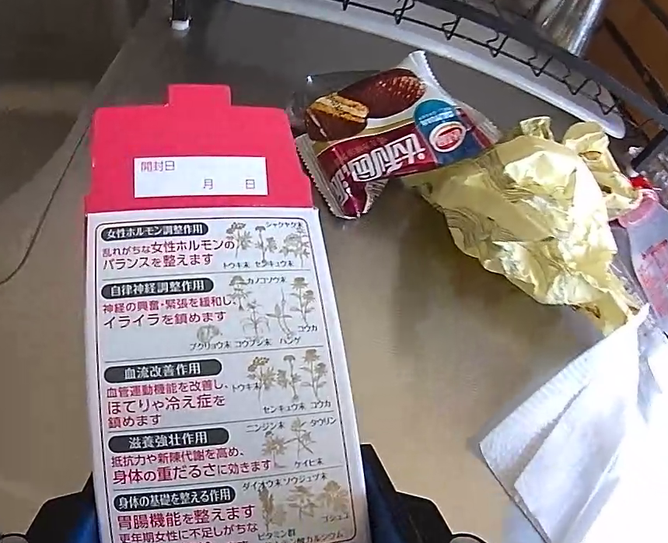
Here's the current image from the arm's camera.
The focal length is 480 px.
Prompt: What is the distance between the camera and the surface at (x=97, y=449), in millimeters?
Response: 78 millimeters

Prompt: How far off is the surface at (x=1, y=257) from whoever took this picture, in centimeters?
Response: 18.8 centimeters

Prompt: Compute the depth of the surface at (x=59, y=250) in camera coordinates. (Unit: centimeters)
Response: 19.5 centimeters

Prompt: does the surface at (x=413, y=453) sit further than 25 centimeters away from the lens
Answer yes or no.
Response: No

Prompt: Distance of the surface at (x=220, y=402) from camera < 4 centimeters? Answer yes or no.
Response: No

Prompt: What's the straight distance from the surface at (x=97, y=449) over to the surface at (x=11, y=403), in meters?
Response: 0.116 meters

